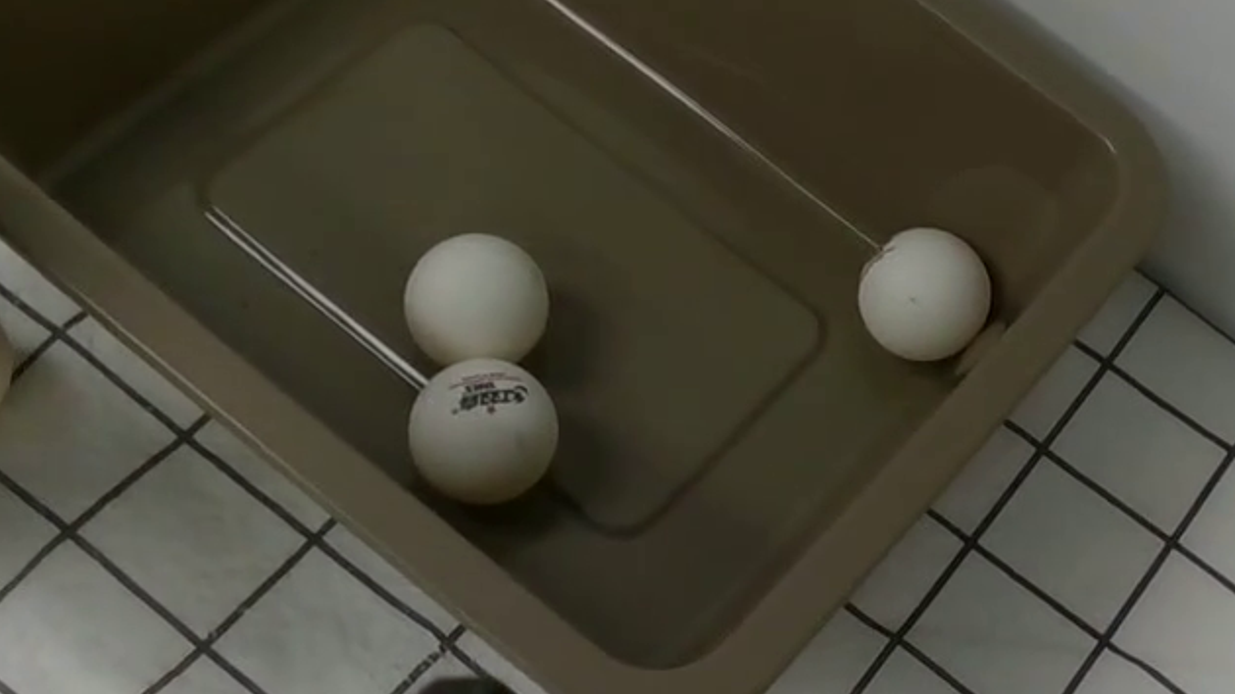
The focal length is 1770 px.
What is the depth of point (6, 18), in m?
0.495
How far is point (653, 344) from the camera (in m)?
0.540
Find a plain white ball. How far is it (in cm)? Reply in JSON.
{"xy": [926, 277], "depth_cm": 52.7}
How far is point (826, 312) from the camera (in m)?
0.557
